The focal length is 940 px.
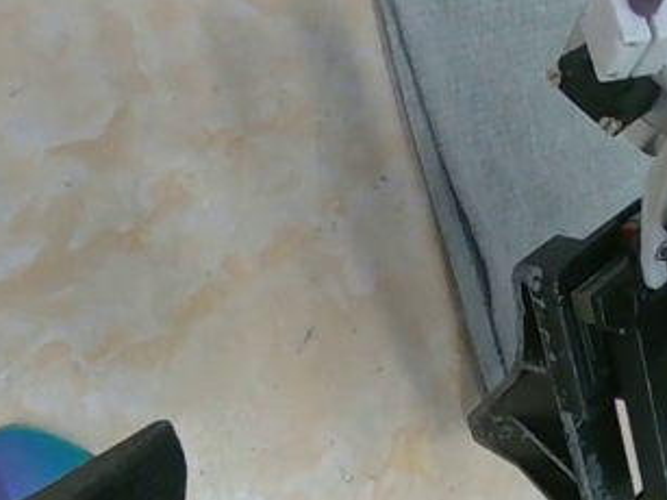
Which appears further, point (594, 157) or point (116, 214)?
point (594, 157)

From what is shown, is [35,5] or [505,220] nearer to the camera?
[35,5]

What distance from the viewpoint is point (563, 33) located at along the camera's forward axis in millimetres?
399

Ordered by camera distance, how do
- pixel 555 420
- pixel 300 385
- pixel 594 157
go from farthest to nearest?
pixel 594 157
pixel 300 385
pixel 555 420

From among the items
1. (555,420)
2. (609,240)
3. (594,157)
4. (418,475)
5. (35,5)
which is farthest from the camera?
(594,157)

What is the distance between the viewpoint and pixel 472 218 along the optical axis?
14.31 inches

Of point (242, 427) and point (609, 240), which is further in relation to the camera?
point (242, 427)

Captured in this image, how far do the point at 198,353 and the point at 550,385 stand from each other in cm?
11.1

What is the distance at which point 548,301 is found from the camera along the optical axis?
25.4 cm

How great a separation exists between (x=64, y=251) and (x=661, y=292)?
0.552 feet

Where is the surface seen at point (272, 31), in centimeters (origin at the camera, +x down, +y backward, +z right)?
(-7.1, -32.1, -1.9)

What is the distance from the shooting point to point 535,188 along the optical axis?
0.386 meters

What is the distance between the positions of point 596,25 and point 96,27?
144 millimetres

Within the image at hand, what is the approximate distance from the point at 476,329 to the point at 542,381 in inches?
2.84

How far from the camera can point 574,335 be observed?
0.256m

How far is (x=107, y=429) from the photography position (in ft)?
0.928

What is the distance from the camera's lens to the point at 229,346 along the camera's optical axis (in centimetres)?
30.7

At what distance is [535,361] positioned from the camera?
0.926 feet

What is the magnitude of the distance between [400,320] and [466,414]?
5.0cm

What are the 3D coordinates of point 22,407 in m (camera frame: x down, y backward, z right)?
(0.044, -0.270, -0.086)

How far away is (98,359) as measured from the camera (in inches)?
11.13

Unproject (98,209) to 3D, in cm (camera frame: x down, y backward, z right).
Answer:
(-1.1, -28.5, -6.7)
